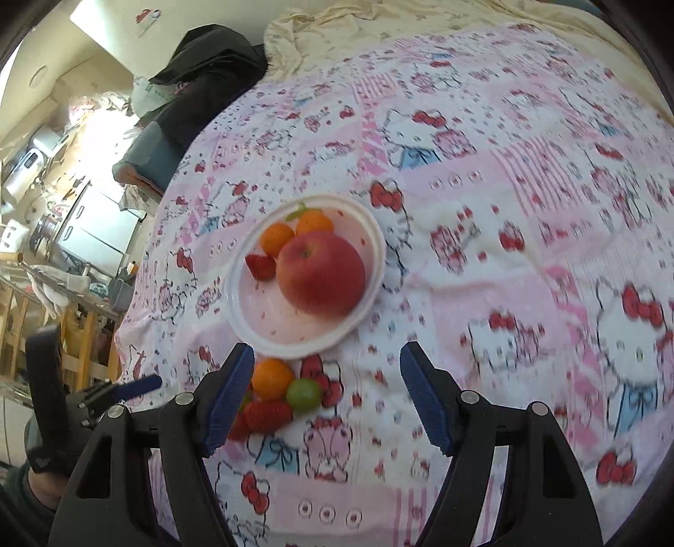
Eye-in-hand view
Query: the camera and the white plate at 252,332 less than 10 cm apart? Answer yes or no.
Result: No.
Query: What's the depth of the red apple at 319,274 in this frame?
Result: 21.7 cm.
Query: Which is closer: the point at 514,365, the patterned cloth at 526,252?
Result: The point at 514,365.
Query: What's farther from the viewpoint: the point at 189,424 or the strawberry at 261,267?
Result: The strawberry at 261,267.
Query: Quick one: depth of the point at 260,329?
Result: 28.4 cm.
Query: I wonder if the point at 130,273 is further away from the camera than the point at 453,74. Answer yes or no.
Result: Yes.
